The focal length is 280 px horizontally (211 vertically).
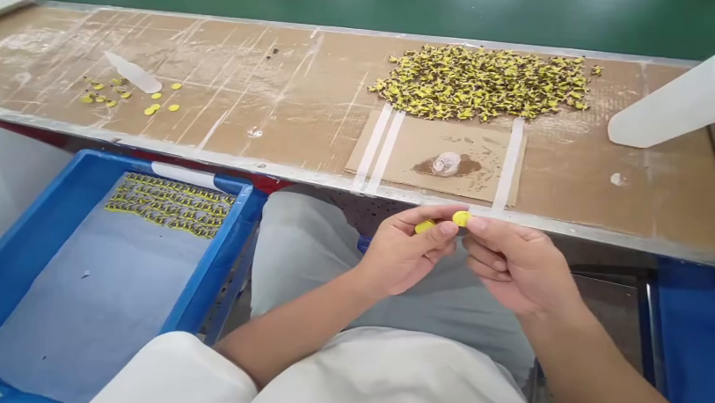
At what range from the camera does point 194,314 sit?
1.747 ft

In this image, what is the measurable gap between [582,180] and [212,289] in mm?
677

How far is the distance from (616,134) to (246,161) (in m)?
0.55

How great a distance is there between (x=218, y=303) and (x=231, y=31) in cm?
75.9

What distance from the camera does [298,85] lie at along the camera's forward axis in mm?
469

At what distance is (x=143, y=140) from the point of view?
1.504 feet

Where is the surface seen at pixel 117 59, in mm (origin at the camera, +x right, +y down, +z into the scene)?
(-400, -310, 411)

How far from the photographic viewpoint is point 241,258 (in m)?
0.62

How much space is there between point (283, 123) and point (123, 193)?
539mm

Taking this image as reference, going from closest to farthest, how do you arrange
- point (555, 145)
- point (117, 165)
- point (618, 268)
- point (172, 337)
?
1. point (172, 337)
2. point (555, 145)
3. point (117, 165)
4. point (618, 268)

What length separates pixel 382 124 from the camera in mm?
425

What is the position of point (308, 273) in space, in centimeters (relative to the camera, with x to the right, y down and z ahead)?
(-8.1, 15.1, 47.4)

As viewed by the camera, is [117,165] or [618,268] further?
[618,268]

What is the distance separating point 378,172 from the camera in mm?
403

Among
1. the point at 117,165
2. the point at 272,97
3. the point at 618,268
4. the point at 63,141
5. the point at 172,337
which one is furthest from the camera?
the point at 63,141

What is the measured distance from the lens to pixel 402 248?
26.9 centimetres

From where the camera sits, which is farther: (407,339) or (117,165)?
(117,165)

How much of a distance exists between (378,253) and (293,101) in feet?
1.21

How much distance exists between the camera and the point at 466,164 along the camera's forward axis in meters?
0.40

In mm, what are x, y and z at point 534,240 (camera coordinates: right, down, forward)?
(162, 46, 264)

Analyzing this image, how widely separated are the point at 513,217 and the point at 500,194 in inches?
1.65

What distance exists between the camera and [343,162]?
41.3 centimetres
